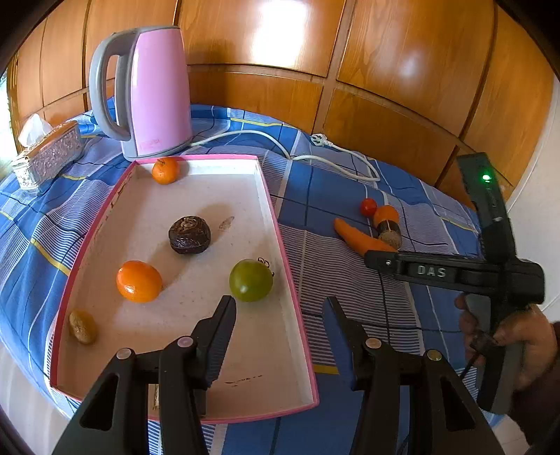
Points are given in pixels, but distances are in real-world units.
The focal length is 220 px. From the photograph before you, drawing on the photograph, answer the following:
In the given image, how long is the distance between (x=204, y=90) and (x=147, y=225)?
1.285ft

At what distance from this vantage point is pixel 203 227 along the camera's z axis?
0.614 feet

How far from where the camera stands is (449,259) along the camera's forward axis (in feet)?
0.342

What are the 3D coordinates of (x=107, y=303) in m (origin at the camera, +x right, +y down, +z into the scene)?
(-0.145, 0.051, 0.135)

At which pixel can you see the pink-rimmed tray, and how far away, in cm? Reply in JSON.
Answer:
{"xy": [245, 227], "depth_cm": 22.4}

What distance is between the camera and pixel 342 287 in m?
0.199

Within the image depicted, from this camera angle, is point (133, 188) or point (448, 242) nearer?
point (133, 188)

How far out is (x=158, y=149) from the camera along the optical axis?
0.288 metres

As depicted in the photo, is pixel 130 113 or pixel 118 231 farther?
pixel 130 113

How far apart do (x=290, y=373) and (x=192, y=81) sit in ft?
1.883

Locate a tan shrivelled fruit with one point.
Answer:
(82, 326)

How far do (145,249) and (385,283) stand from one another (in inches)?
9.93

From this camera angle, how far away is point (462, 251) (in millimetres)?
298

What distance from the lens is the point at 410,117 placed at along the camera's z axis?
374 mm

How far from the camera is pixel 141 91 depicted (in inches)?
8.15

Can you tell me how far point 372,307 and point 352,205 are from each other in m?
0.167

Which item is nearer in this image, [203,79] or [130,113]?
[130,113]

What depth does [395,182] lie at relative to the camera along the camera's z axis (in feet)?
1.312

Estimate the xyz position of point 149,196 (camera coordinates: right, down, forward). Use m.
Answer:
(-0.163, -0.060, 0.233)
